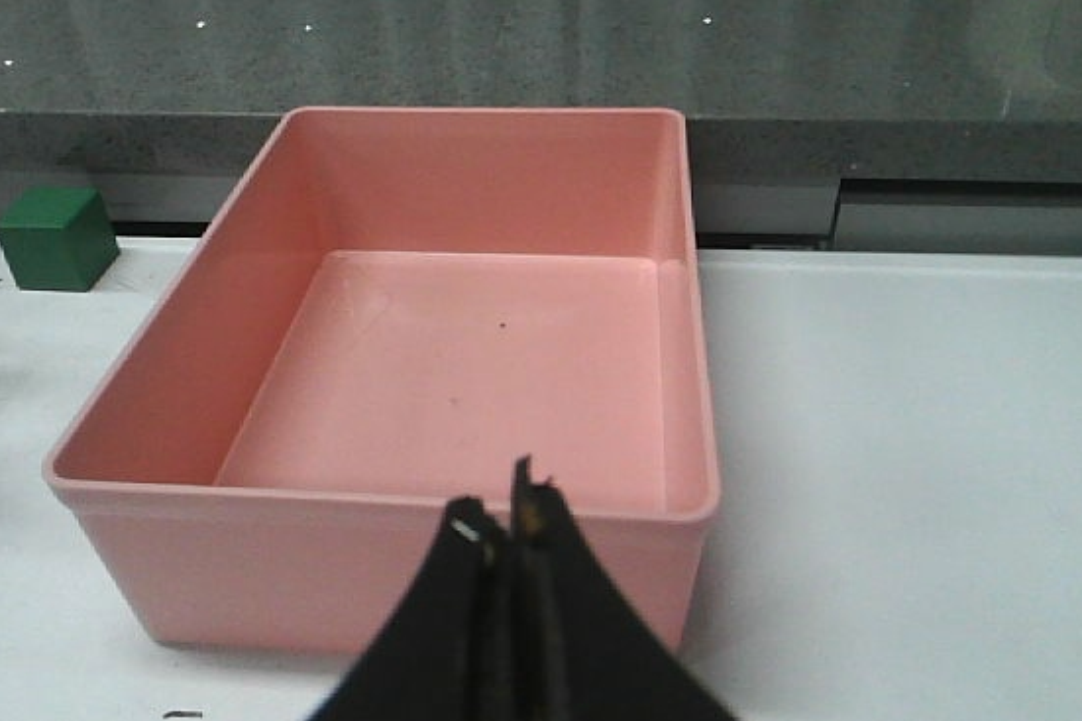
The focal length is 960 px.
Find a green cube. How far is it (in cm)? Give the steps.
Position in the image: (55, 236)
Edge pixels: (38, 186), (73, 289)
Size in the image = √((73 − 38)² + (289 − 186)²) = 109 px
Real size ≈ 7.2 cm
Distance = focal length × real size ÷ size in the image = 960 × 7.2 ÷ 109 = 63.4 cm
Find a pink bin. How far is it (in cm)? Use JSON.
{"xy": [427, 297], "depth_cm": 60.2}
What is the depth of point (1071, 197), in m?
0.602
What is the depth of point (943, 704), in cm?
37.8
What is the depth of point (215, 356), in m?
0.483
